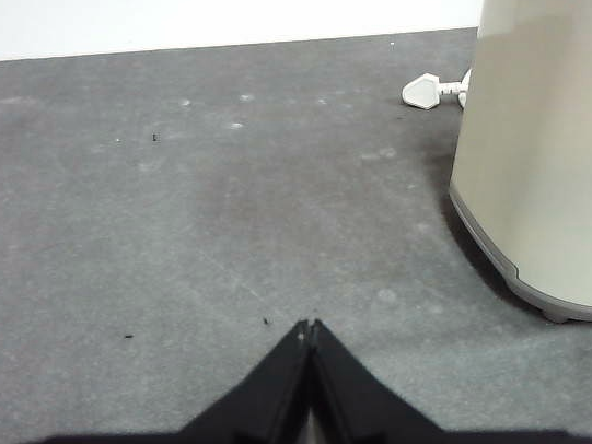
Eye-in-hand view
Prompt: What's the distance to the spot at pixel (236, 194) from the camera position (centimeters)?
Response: 38.2 centimeters from the camera.

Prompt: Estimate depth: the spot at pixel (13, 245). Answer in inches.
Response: About 13.3 inches.

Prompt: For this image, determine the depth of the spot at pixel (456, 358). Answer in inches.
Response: The camera is 9.8 inches from the spot at pixel (456, 358).

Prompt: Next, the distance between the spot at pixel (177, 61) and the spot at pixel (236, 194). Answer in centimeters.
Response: Straight line: 33.7 centimeters.

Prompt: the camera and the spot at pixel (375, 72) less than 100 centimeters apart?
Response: Yes

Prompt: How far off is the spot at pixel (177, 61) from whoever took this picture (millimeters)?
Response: 645 millimeters or so.

